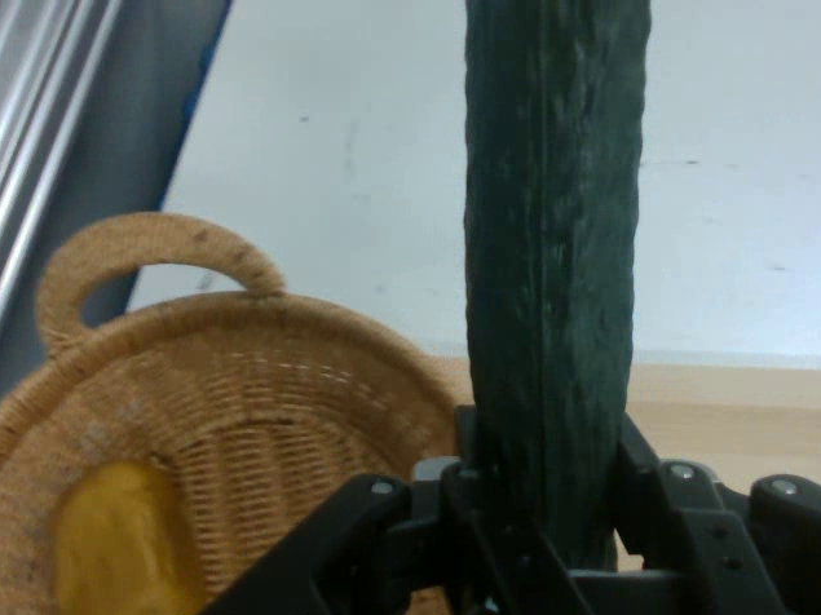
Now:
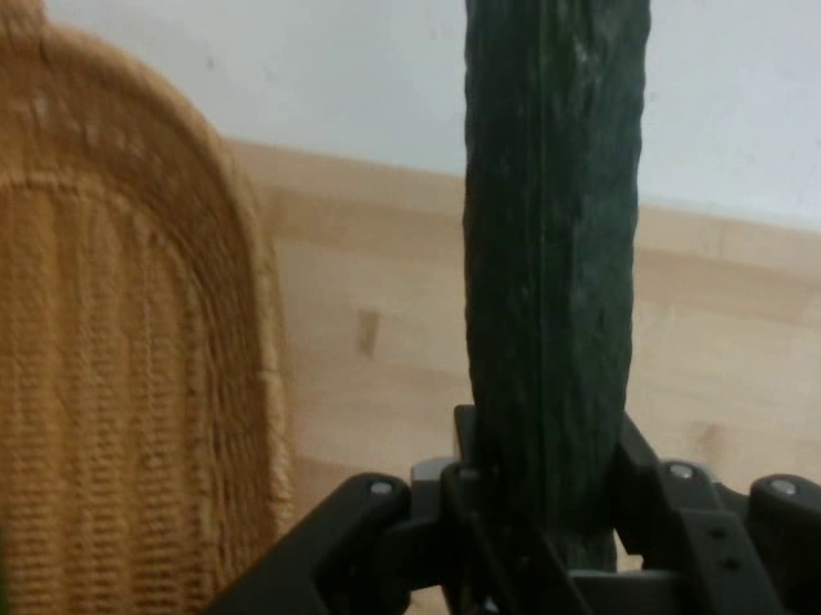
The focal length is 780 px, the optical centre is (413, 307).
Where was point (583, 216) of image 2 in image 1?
moved
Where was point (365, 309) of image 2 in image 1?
hidden
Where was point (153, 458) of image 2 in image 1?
out of view
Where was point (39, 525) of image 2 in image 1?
out of view
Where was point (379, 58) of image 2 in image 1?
hidden
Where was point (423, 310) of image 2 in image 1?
hidden
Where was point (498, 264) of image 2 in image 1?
moved
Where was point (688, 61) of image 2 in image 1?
[804, 233]
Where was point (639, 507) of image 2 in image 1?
on the gripper
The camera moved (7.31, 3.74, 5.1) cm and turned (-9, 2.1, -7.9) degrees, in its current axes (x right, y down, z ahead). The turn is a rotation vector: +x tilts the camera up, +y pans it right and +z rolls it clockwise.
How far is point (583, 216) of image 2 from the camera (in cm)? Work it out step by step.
Match in image 1: it moved, so can't triangulate
Estimated depth ~ 13.0 cm
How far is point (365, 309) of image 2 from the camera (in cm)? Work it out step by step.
Match in image 1: hidden, so can't triangulate
Estimated depth ~ 35.0 cm
